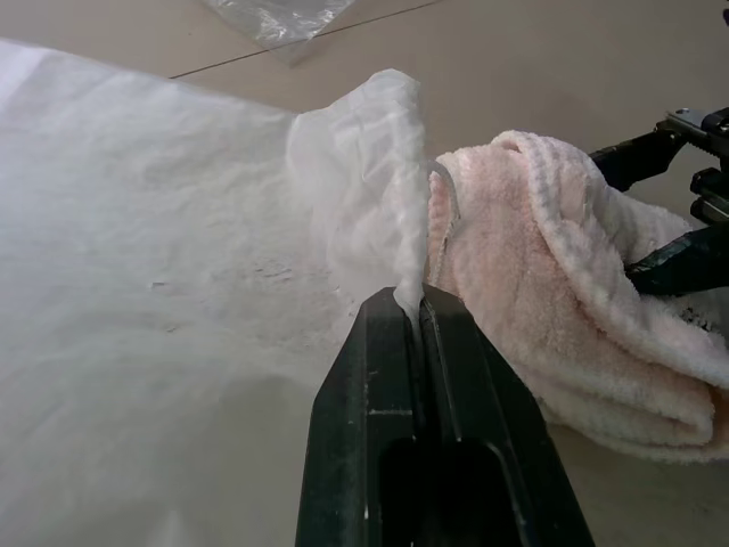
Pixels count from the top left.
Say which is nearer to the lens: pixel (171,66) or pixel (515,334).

pixel (515,334)

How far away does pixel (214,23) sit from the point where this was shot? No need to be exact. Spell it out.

twenty-six centimetres

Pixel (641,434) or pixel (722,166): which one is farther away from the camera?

pixel (722,166)

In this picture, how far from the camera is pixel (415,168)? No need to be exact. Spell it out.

ten centimetres

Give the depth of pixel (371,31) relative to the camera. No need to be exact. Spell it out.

thirty centimetres

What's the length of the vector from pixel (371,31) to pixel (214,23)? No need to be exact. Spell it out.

ten centimetres

